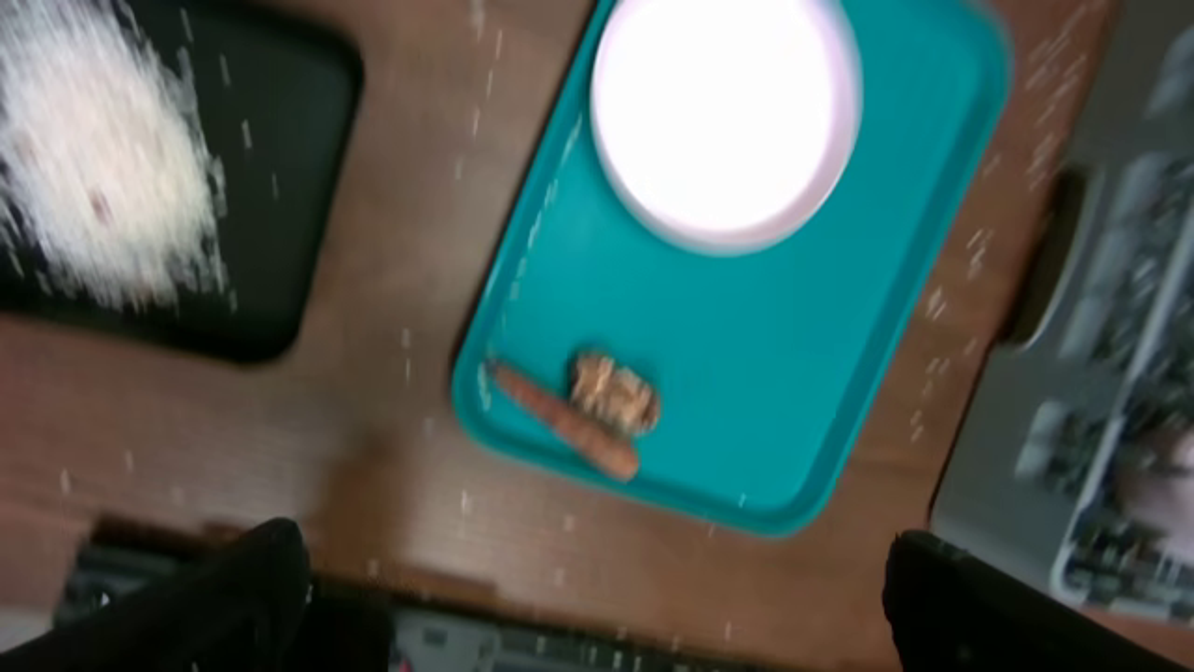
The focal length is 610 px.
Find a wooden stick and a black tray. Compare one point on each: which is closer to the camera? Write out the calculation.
Wooden stick: at (610, 454), depth ~ 39.7 cm
Black tray: at (295, 71), depth ~ 33.3 cm
Compare the depths: 33.3 < 39.7
Closer: black tray
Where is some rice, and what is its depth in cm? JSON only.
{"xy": [109, 168], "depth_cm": 31.5}
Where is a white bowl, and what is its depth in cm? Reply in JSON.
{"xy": [728, 75], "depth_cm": 39.6}
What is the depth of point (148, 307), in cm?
33.3
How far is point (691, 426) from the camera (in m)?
0.439
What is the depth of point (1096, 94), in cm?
47.7
